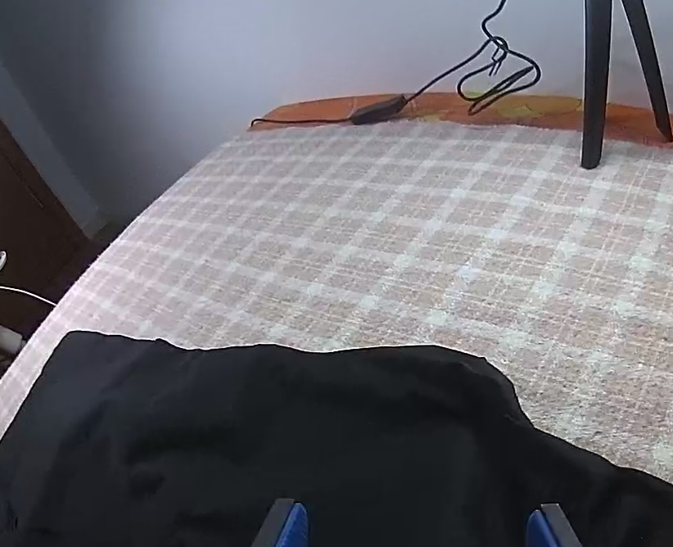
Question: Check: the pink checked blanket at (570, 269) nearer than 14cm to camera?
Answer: no

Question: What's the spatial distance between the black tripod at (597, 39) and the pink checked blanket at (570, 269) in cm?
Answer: 17.3cm

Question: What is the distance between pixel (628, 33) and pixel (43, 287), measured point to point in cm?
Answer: 173.7cm

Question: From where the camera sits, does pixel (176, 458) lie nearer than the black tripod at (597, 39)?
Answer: yes

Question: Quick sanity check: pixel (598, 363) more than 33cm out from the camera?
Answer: no

